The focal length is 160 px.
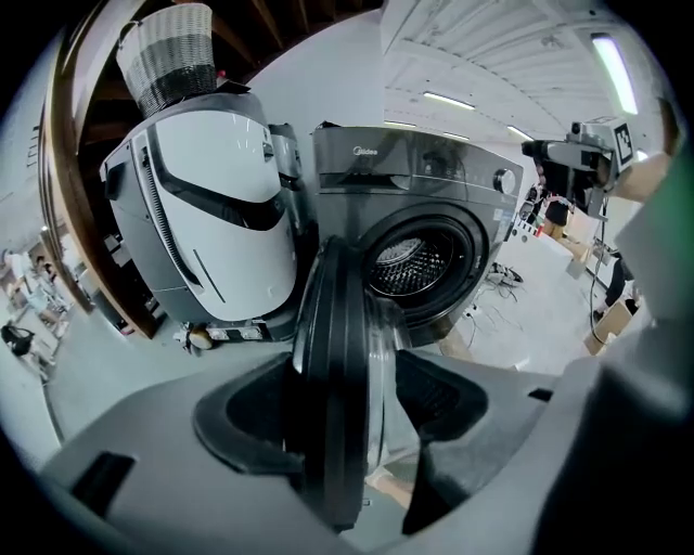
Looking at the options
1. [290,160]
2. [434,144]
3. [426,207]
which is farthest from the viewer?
[290,160]

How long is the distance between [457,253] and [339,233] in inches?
16.14

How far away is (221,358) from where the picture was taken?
712mm

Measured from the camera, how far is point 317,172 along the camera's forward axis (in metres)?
0.313

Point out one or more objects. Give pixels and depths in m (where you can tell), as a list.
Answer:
- white appliance [206,206]: 0.385 m
- drum [406,260]: 0.739 m
- dark front-loading washing machine [435,184]: 0.320 m
- woven basket [180,53]

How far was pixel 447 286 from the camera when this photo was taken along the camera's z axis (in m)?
0.571

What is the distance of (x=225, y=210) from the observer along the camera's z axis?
420 mm

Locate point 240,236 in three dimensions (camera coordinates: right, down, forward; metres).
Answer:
(-0.347, -0.129, 0.479)

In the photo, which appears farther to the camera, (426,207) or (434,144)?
(426,207)

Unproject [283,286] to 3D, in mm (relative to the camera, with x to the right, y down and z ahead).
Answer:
(-274, 49, 697)

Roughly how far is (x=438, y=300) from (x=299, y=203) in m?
1.223

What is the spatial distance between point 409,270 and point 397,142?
1.750 ft

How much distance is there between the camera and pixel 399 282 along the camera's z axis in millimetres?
711

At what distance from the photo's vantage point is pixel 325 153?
0.941ft

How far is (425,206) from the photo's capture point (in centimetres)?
35.3

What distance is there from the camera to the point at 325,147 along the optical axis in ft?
0.920

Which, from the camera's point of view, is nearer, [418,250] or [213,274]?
[213,274]

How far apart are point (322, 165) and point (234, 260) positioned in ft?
1.410
